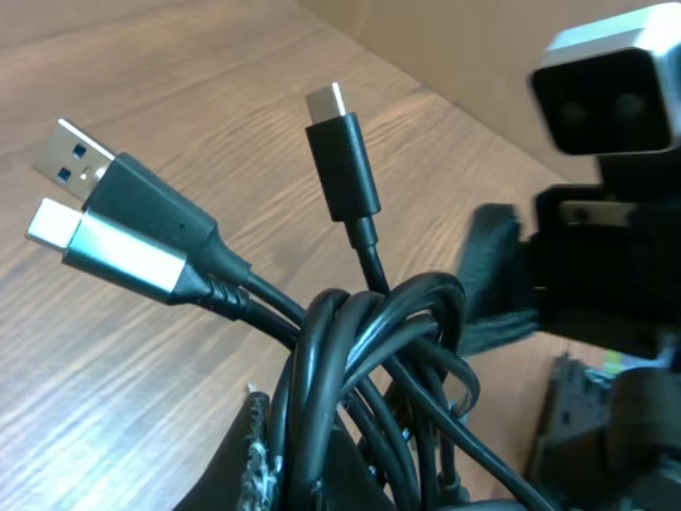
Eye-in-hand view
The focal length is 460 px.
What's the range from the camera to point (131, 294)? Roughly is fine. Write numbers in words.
forty centimetres
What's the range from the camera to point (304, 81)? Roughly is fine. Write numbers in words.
seventy-two centimetres
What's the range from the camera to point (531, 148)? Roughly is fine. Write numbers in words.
eighty-four centimetres
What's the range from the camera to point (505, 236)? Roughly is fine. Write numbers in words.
twenty centimetres
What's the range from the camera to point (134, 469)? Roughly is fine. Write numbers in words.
thirty-two centimetres
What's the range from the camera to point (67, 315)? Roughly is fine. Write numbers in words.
thirty-seven centimetres
